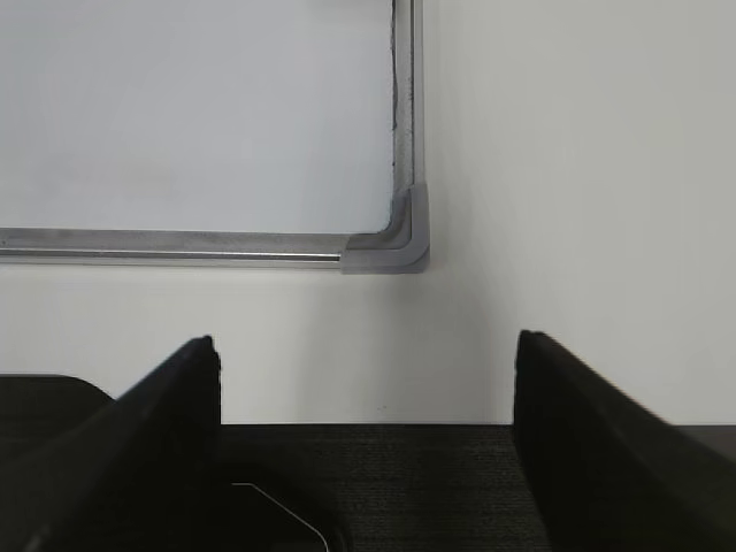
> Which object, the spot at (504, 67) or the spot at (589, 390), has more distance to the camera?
Looks like the spot at (504, 67).
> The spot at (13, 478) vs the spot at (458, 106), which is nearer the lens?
The closer one is the spot at (13, 478).
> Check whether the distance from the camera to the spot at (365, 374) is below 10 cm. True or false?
False
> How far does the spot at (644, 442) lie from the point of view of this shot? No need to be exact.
It's about 8 cm away.
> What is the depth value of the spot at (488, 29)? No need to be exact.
34 cm or so.
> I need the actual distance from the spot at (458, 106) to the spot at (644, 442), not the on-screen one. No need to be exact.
Best guess: 27 cm.
